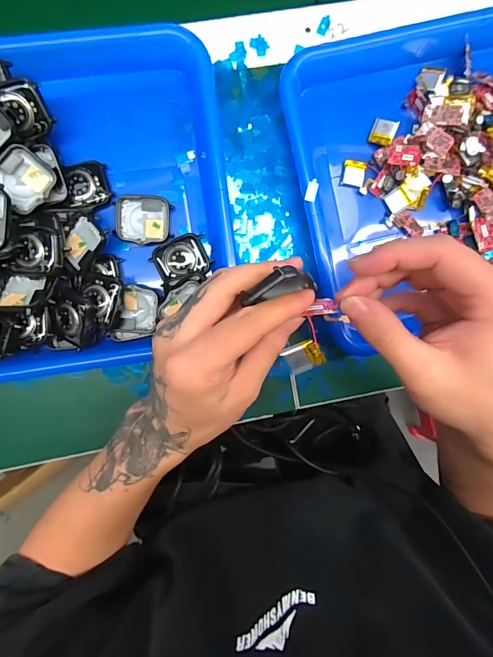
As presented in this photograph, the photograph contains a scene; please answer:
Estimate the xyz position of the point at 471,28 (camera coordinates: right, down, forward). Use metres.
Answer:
(0.179, -0.239, 0.285)

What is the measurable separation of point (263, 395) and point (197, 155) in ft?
0.711

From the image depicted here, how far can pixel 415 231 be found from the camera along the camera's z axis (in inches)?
12.44

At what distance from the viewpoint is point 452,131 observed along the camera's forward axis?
297mm

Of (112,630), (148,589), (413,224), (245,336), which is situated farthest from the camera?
(413,224)

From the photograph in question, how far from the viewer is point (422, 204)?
12.23 inches

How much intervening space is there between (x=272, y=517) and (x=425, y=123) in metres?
0.345

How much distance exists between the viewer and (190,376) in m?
0.181

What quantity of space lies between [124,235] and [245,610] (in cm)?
28.7

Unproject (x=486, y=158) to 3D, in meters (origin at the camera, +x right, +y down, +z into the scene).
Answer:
(0.198, -0.141, 0.297)

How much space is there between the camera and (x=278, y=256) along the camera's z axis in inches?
12.28

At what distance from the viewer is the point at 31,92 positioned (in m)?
0.247

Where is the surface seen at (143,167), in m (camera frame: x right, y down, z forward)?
(-0.086, -0.136, 0.298)

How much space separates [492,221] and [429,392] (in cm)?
20.1

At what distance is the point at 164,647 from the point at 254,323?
0.212 meters

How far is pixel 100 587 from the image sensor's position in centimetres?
26.8

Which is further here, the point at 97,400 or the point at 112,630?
the point at 97,400

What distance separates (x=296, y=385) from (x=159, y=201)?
0.202m

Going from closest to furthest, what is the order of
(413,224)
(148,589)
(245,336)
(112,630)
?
(245,336) → (112,630) → (148,589) → (413,224)

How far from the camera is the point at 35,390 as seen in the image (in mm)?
313

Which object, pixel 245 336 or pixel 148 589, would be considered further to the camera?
pixel 148 589

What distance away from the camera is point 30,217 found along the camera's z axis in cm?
27.4

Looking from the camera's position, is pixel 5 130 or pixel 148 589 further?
pixel 148 589
